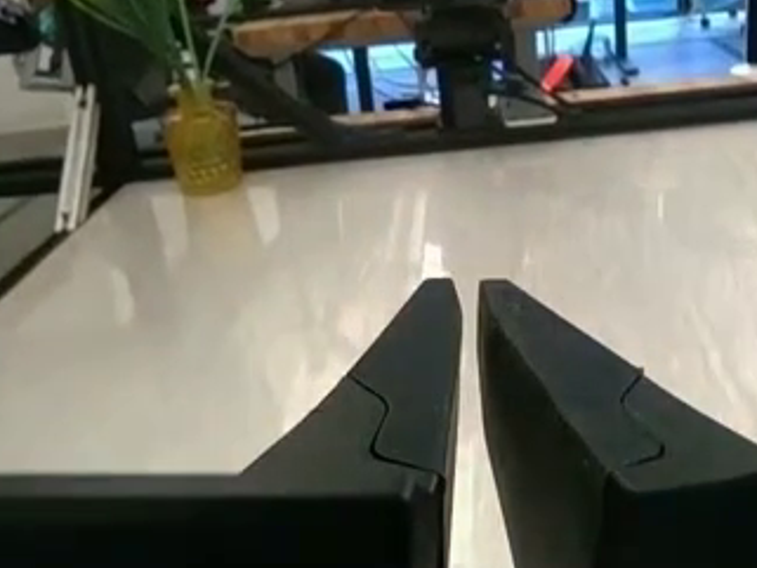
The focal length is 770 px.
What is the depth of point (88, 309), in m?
0.535
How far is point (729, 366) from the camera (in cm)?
38.2
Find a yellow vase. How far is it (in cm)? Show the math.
Pixel: (201, 144)
Edge pixels: (202, 74), (202, 194)
Size in the image = 194 − 74 = 120 px
Physical size ≈ 11.3 cm
Depth = focal length × physical size ÷ size in the image = 770 × 11.3 ÷ 120 = 72.5 cm
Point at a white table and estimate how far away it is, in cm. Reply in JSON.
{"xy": [722, 291], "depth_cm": 45.0}
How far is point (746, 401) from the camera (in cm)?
35.5
